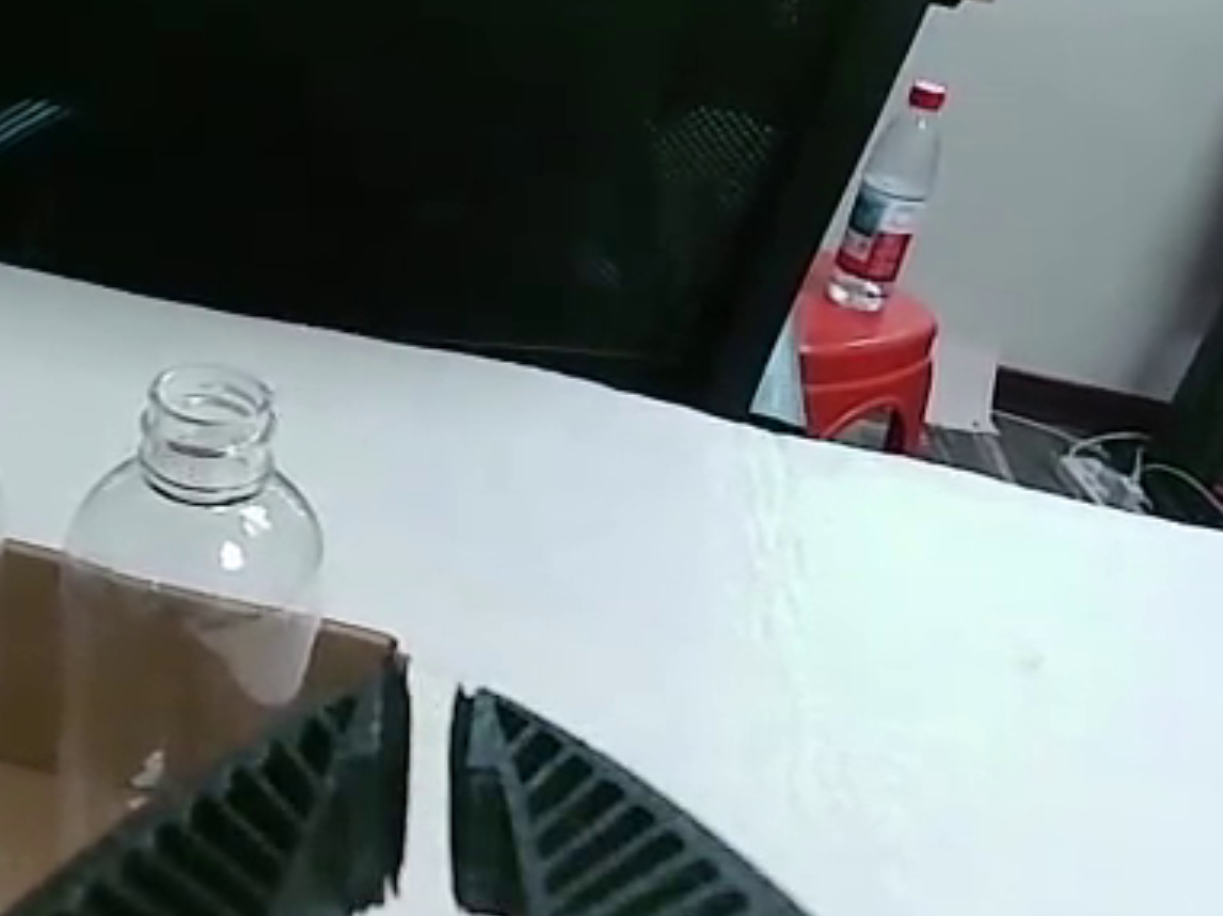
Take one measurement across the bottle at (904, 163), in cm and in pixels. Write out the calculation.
Physical size ≈ 21.6 cm
Opposite edges: (851, 305), (934, 83)
Apparent size = √((934 − 851)² + (305 − 83)²) = 237 px
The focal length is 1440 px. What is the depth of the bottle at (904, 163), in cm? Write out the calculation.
Distance = focal length × physical size / apparent size = 1440 × 21.6 / 237 = 131.2 cm
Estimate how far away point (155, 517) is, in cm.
21.3
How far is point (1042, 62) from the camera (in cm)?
195.6
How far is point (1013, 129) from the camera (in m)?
2.007
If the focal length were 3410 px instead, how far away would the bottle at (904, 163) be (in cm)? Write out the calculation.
Distance = focal length × physical size / apparent size = 3410 × 21.6 / 237 = 310.8 cm
